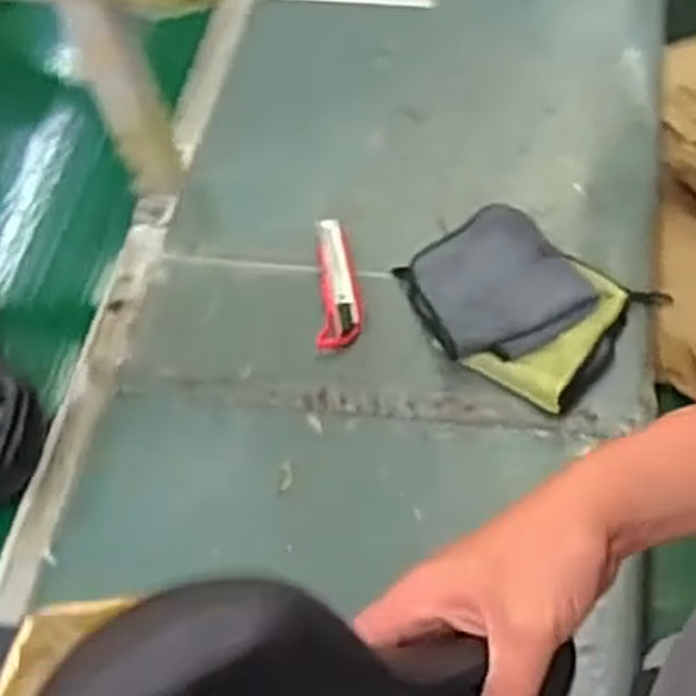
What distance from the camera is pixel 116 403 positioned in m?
1.01

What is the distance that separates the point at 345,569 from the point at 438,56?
615mm

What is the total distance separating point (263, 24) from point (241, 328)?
413 millimetres

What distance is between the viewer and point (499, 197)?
1.12 m

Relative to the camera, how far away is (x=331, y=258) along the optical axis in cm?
107.6

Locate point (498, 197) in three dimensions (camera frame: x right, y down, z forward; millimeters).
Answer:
(164, -164, 1122)

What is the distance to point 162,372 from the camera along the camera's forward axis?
1019 mm

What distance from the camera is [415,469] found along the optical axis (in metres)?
0.94

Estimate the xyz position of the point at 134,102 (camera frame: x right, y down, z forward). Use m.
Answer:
(-0.200, -0.235, 1.025)

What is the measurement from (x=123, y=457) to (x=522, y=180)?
1.620 feet

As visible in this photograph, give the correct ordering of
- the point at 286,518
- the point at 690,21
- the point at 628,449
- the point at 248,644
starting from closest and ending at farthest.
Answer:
the point at 248,644
the point at 628,449
the point at 286,518
the point at 690,21

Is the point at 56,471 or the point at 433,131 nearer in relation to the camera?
the point at 56,471

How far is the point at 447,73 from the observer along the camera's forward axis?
3.917 ft

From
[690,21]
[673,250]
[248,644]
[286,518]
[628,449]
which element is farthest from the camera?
[690,21]

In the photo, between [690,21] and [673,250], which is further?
[690,21]

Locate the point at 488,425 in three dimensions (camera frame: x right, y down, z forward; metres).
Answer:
(0.128, 0.069, 0.949)

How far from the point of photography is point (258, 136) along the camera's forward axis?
3.707 feet

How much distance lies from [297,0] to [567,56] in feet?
1.12

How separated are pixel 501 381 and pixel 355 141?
348mm

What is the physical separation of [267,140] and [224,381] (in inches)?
11.15

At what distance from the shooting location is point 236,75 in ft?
3.86

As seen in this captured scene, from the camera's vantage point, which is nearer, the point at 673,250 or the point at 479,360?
the point at 479,360

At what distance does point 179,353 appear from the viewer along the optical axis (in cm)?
102.6
